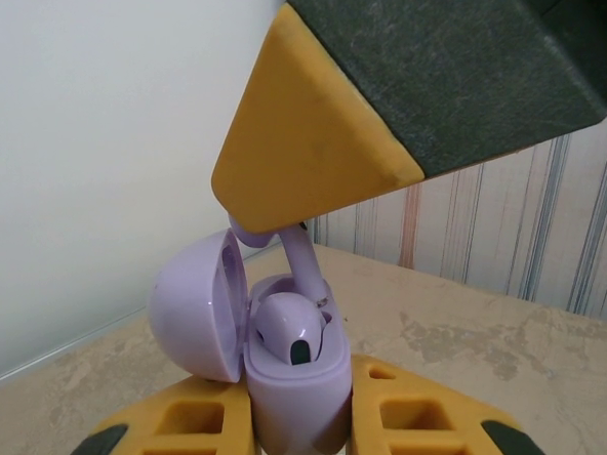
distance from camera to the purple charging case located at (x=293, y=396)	6.5 centimeters
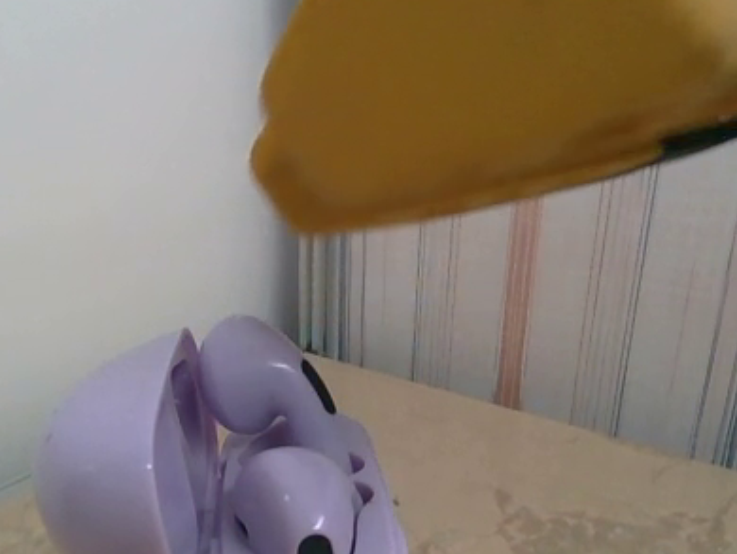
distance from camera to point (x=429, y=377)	88.3 centimeters
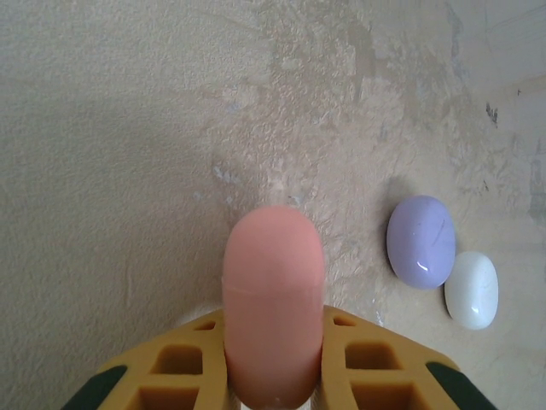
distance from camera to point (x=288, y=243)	6.1 centimeters
